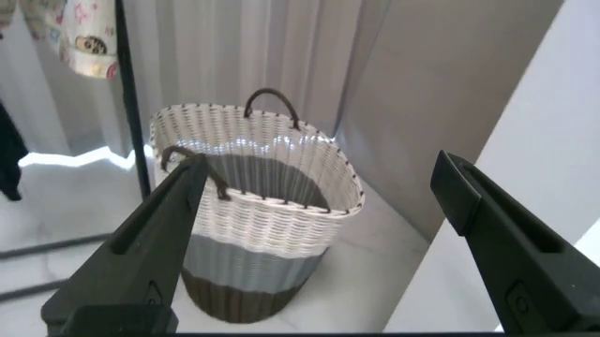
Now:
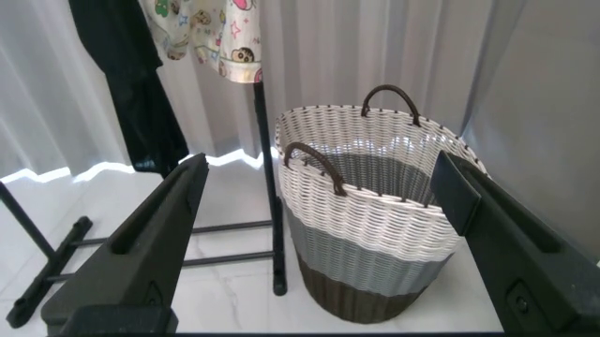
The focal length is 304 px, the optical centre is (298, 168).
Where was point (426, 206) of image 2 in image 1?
[306, 207]
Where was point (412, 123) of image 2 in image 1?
[293, 126]
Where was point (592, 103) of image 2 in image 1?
[425, 115]
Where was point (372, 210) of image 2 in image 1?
[256, 213]
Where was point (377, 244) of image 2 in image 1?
[262, 246]
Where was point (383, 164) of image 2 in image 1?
[266, 165]
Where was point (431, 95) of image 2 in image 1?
[308, 99]
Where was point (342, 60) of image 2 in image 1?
[224, 57]
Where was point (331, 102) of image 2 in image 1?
[213, 101]
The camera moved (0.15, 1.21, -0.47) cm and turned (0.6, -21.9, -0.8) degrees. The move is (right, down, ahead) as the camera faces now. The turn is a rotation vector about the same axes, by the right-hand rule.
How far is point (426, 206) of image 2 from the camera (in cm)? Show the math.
Same point in image 1: (306, 207)
Lens distortion: small
With the camera's turn undone = (306, 207) rotated by (-0.6, 21.9, 0.8) degrees = (429, 215)
Parallax in y = 215 - 206 = 9 px, too small to triangulate
Estimated depth ≈ 48.3 cm
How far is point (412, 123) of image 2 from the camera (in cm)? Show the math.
Same point in image 1: (293, 126)
Lens distortion: small
With the camera's turn undone = (293, 126) rotated by (-0.6, 21.9, 0.8) degrees = (415, 127)
Parallax in y = 127 - 123 = 4 px, too small to triangulate
Estimated depth ≈ 73.7 cm
